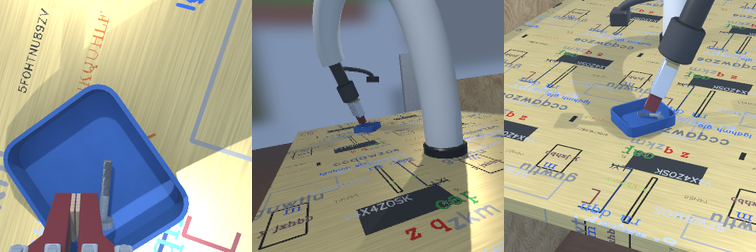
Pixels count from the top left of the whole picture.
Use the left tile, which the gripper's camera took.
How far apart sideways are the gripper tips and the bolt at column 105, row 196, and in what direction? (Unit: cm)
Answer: Right by 1.8cm.
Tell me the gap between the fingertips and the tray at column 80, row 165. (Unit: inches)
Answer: 1.4in.
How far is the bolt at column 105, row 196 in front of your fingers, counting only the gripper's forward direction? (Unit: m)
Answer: 0.016m.
